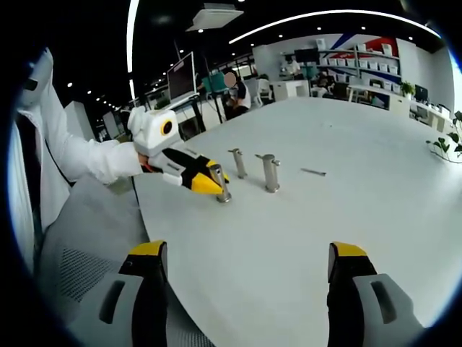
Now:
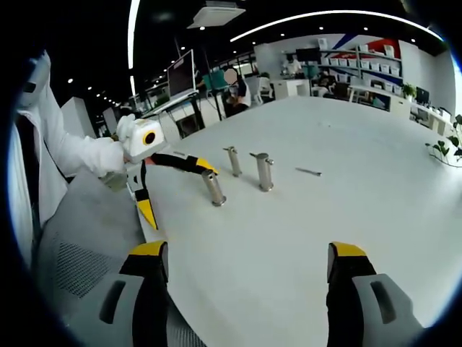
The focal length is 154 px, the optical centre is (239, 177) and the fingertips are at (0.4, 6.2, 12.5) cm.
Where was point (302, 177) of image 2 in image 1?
[307, 178]
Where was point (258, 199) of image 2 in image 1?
[263, 200]
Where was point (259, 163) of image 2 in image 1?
[265, 164]
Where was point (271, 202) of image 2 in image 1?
[276, 203]
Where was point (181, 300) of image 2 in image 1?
[189, 303]
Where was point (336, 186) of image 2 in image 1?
[339, 185]
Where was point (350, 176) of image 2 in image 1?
[353, 175]
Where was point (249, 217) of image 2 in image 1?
[256, 218]
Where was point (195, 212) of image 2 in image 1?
[201, 213]
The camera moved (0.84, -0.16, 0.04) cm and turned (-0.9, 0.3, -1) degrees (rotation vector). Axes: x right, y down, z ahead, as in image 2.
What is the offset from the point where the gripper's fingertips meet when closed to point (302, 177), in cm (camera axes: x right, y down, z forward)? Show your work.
Same point in image 1: (307, 178)
Lens distortion: small
Corrected for the turn = (307, 178) rotated by (0.9, -0.3, 1) degrees = (306, 177)
Shift in x = 306 - 302 = 4 px, too small to triangulate
Depth ≈ 26.9 cm
Right of the camera ≈ 11.7 cm
Down from the camera ≈ 0.1 cm
Offset = (right, down, depth) - fingertips = (11.7, 0.1, 26.9) - (0.4, 6.2, 12.5) = (11.3, -6.1, 14.4) cm
If I closed now, would that point be between the fingertips? no
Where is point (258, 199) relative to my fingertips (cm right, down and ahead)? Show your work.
Same point in image 1: (263, 200)
Lens distortion: small
Corrected for the turn = (263, 200) rotated by (0.9, -0.3, 1) degrees = (262, 198)
Shift in x = 262 - 258 = 4 px, too small to triangulate
Depth ≈ 24.9 cm
Right of the camera ≈ 3.0 cm
Down from the camera ≈ 3.7 cm
Offset = (right, down, depth) - fingertips = (3.0, 3.7, 24.9) - (0.4, 6.2, 12.5) = (2.6, -2.5, 12.4) cm
If I closed now, would that point be between the fingertips? no
